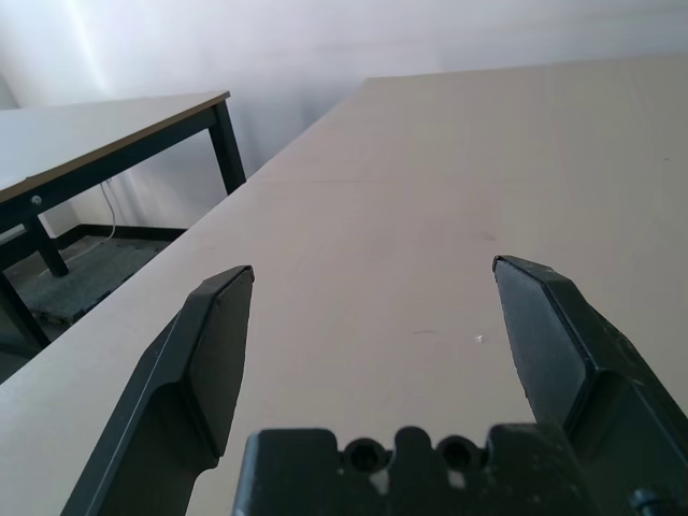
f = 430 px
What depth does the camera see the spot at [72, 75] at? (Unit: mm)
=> 1973 mm
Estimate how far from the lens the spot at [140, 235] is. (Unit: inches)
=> 94.8 in
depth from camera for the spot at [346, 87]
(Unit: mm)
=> 1525 mm
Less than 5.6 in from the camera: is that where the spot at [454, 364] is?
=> no
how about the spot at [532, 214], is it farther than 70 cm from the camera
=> no
